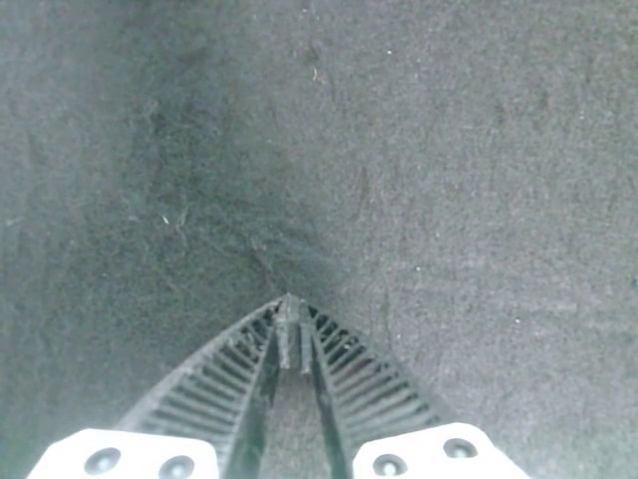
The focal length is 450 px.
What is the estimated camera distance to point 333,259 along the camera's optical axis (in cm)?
14.2

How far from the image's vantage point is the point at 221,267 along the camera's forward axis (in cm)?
14.4

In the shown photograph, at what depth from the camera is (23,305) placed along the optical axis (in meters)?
0.15

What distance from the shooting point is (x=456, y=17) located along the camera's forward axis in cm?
14.7

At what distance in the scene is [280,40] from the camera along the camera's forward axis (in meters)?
0.15

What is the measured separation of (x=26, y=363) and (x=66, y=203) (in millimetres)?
53

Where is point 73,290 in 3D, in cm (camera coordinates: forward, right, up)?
(14.8, -7.8, -1.9)

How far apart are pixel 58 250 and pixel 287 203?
77mm

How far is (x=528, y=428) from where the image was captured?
0.436 feet

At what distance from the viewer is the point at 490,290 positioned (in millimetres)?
138

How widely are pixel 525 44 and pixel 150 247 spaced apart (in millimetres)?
136

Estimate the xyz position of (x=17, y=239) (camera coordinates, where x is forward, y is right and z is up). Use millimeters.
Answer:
(150, -98, -3)

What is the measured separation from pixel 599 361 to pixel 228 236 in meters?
0.12

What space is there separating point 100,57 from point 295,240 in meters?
0.09

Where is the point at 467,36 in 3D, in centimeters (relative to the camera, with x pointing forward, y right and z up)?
(14.6, 4.9, 6.3)

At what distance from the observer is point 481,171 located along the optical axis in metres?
0.14

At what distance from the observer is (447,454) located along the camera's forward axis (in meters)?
0.07

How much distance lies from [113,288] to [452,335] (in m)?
0.11
